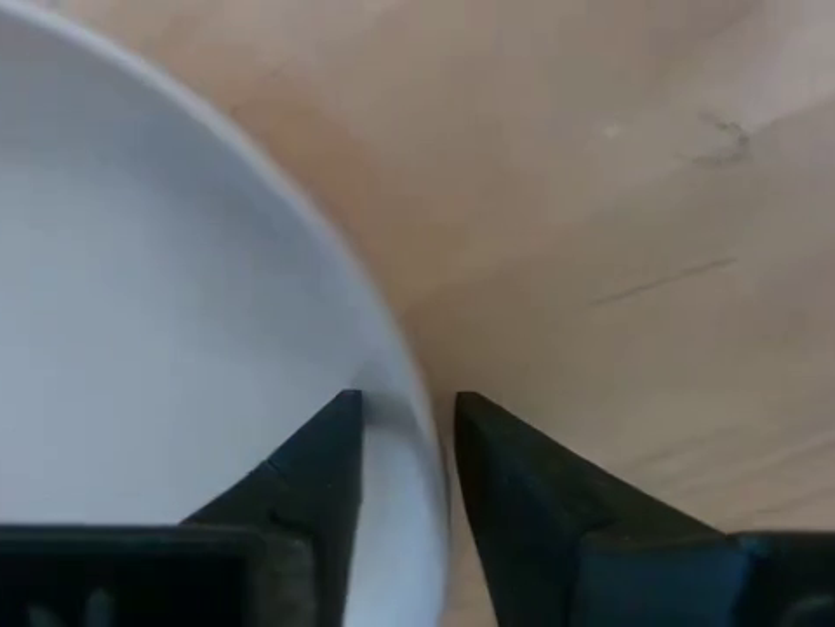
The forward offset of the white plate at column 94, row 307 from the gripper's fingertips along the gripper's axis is 1 cm.
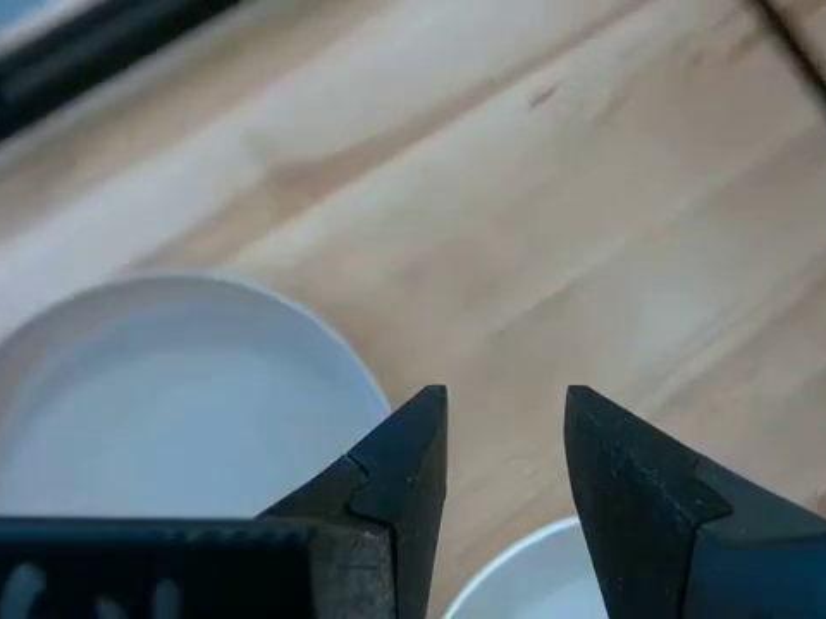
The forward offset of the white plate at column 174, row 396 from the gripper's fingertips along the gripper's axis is 11 cm.
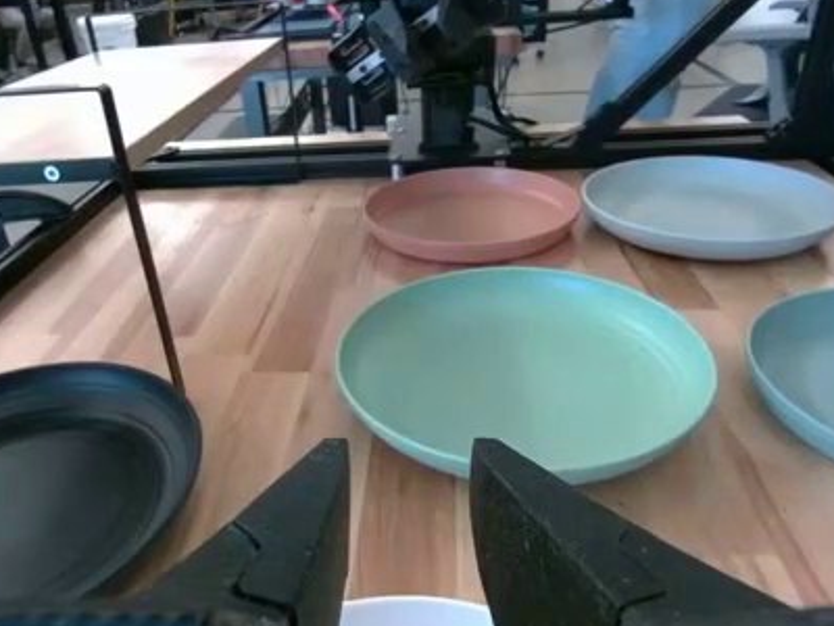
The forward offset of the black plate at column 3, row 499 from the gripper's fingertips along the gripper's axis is 19 cm.
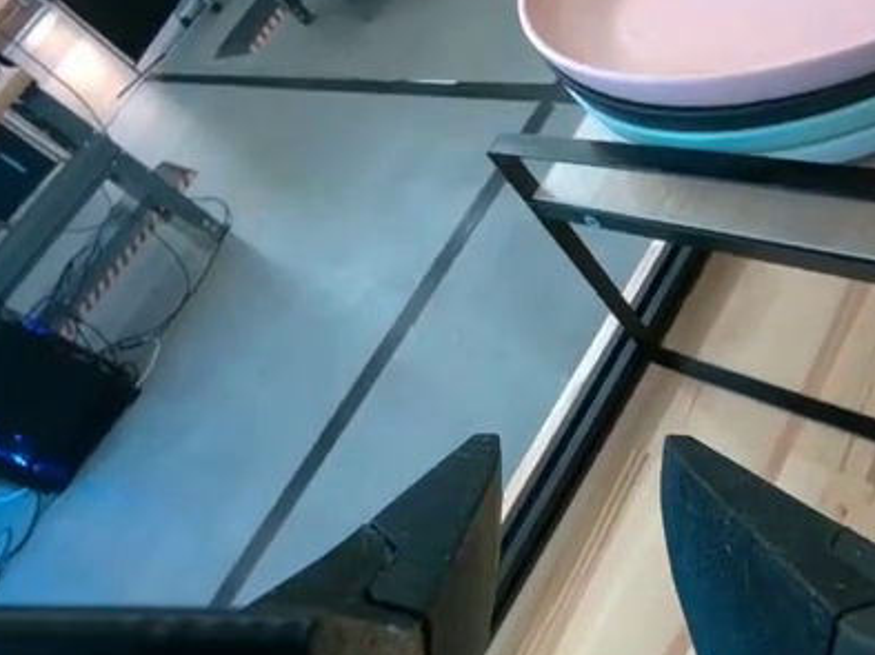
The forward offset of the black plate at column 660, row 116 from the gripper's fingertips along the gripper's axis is 15 cm.
